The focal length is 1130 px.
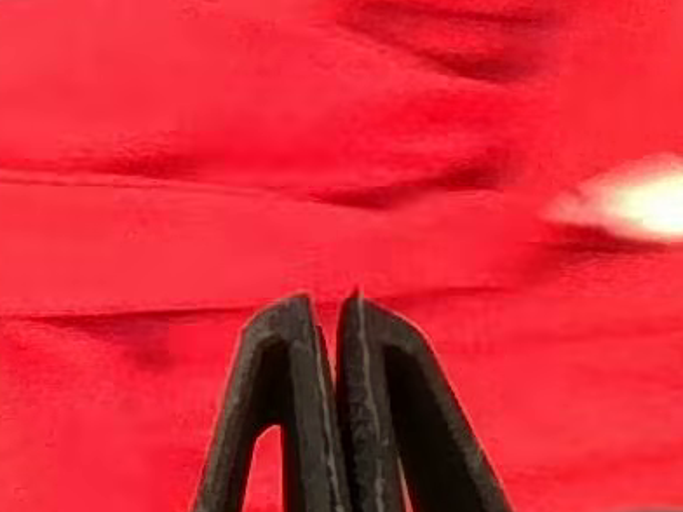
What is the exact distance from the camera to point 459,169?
0.309 meters

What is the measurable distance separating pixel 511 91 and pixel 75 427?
14.7cm

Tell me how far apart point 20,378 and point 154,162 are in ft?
0.233

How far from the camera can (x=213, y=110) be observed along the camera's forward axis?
31.2 cm

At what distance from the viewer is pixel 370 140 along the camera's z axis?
0.310 m

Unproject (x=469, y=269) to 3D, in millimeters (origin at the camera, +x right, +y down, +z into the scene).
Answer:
(33, 4, 302)

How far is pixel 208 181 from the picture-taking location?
0.315 m

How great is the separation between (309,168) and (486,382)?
7.6cm

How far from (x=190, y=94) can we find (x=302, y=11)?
0.123 ft

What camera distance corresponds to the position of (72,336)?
303 mm

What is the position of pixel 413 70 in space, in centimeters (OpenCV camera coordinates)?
(1.8, -4.9, 30.7)

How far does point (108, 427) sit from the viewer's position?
29.6 cm

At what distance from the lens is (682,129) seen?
30.0 cm

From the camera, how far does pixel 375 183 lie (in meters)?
0.311

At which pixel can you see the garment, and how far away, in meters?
[506,178], 0.307 meters
